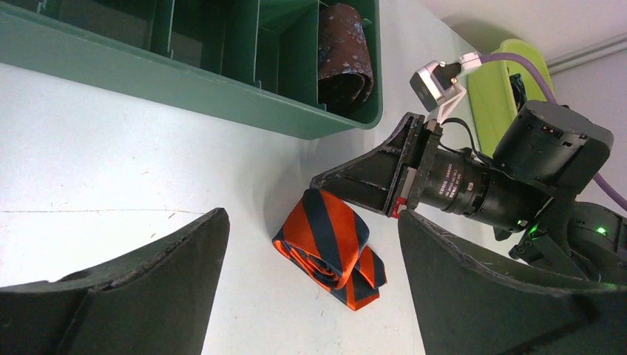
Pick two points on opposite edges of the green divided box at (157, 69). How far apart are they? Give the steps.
True size ~ 26.6 cm
Edge pixels: (27, 69), (380, 69)
Size in pixels = 380 - 27 = 353 px
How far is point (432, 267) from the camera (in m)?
0.106
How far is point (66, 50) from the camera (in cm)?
17.2
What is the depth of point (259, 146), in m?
0.304
